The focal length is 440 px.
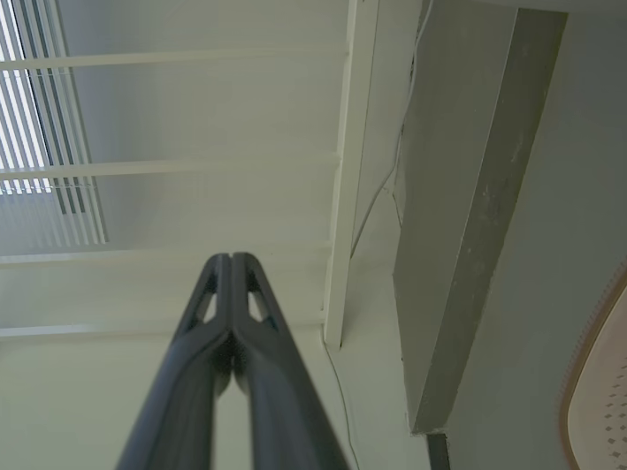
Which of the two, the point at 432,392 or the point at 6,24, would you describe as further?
the point at 432,392

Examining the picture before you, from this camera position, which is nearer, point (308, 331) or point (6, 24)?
point (6, 24)

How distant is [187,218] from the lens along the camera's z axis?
3.380 feet

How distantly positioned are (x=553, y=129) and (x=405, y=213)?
0.384 metres

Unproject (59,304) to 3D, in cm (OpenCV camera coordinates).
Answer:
(-61.4, 17.3, 95.9)

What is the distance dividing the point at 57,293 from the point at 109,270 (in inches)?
5.49

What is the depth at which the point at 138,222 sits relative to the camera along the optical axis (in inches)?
39.51

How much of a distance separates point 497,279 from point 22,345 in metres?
1.029

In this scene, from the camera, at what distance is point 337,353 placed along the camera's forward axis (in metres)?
1.064

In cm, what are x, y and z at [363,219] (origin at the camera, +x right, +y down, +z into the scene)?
(11.7, -3.8, 111.2)

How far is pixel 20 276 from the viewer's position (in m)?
0.955

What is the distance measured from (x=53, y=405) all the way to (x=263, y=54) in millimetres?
887

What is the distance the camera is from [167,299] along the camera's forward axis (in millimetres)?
1016

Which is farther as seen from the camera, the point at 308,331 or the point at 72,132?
the point at 308,331

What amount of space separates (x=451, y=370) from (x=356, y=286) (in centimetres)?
27.5

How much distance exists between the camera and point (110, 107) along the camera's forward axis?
82.6 cm

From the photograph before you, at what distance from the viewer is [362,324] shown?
109.6 cm

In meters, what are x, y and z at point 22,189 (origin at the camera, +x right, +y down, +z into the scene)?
(-0.646, -0.103, 0.859)

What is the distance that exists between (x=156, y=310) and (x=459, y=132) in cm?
74.4

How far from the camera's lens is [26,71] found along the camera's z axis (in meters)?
0.691

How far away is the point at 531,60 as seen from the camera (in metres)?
0.677
